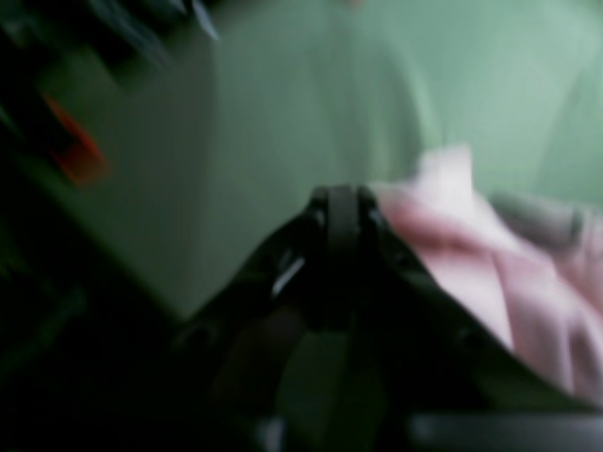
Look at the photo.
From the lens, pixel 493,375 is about 0.052m away.
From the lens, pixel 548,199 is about 0.320m away.
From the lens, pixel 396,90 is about 0.353m away.
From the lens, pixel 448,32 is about 0.400m away.
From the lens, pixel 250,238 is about 0.275m away.
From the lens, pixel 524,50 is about 0.407m away.
